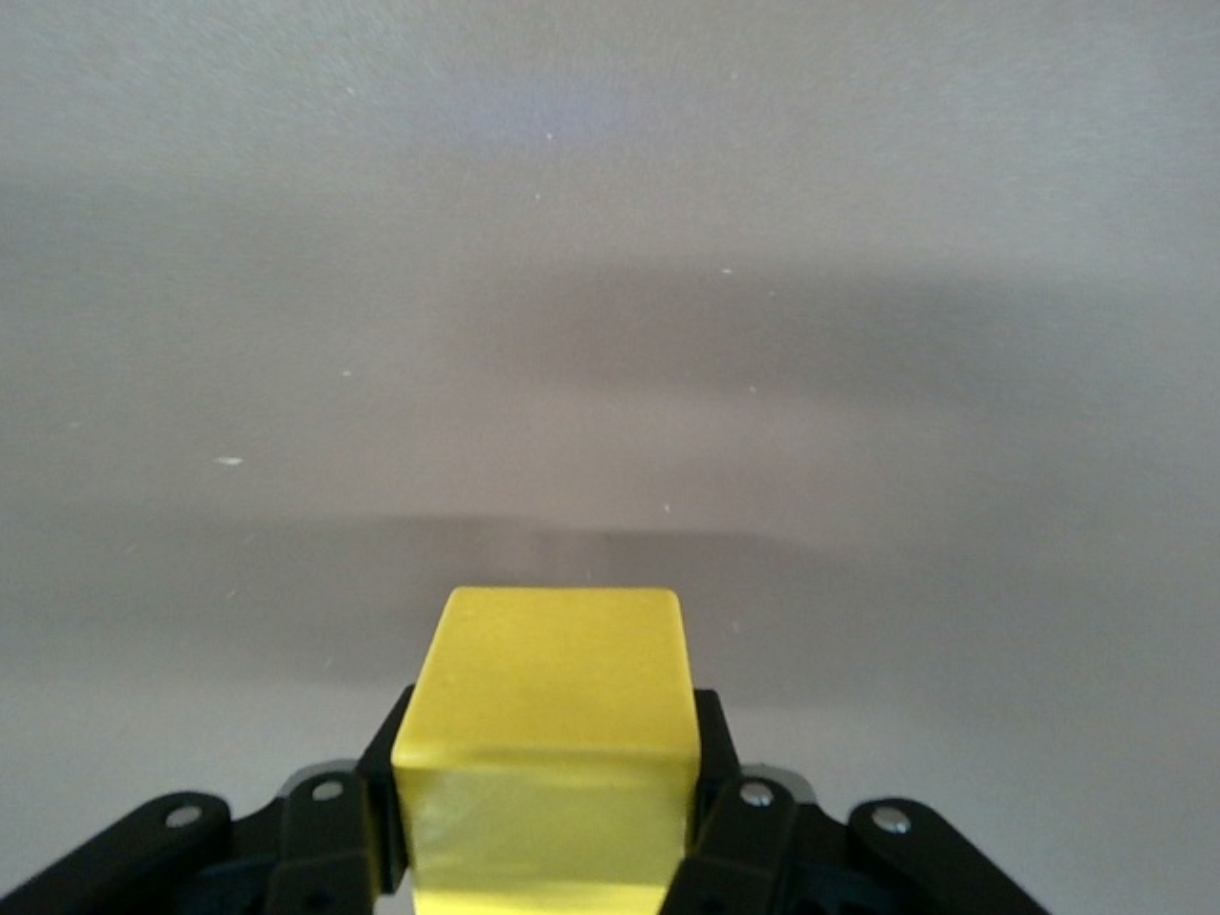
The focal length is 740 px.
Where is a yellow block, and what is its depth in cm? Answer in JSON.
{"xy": [544, 757], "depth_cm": 11.6}
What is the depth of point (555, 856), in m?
0.12
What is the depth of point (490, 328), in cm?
19.0
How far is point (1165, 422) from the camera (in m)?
0.21
